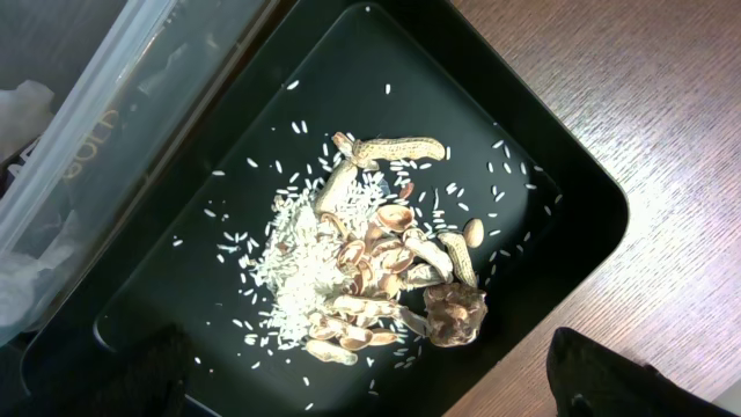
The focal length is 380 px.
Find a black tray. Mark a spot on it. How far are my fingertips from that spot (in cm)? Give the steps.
Where the fingertips would meet: at (366, 345), depth ≈ 9.5 cm
Black tray: at (349, 46), depth ≈ 19.6 cm
Ahead = object depth − fingertip depth = 19.6 − 9.5 = 10.1 cm
Right of the fingertips ≈ -0.9 cm
Down from the fingertips ≈ -11.9 cm
Straight-line distance = √(ahead² + right² + down²) = √(10.1² + (-0.9)² + (-11.9)²) = 15.6 cm
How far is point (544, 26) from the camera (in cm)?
20.0
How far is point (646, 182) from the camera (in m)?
0.225
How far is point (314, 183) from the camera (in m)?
0.210
